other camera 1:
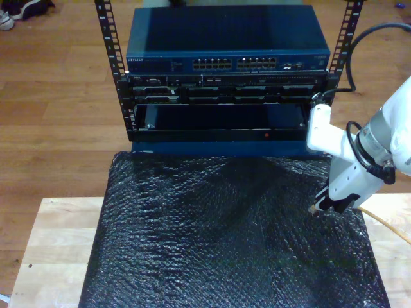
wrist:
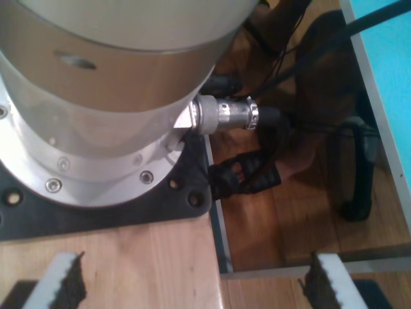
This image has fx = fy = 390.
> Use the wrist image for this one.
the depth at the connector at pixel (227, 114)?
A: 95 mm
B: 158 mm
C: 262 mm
C
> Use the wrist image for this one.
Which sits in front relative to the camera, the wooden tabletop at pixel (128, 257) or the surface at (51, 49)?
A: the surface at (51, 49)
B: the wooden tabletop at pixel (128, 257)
A
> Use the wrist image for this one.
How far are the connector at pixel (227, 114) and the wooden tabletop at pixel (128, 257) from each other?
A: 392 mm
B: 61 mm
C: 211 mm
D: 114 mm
D
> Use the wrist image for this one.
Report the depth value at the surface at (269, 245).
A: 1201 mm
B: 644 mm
A
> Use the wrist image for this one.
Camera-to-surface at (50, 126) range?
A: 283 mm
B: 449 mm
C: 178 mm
C
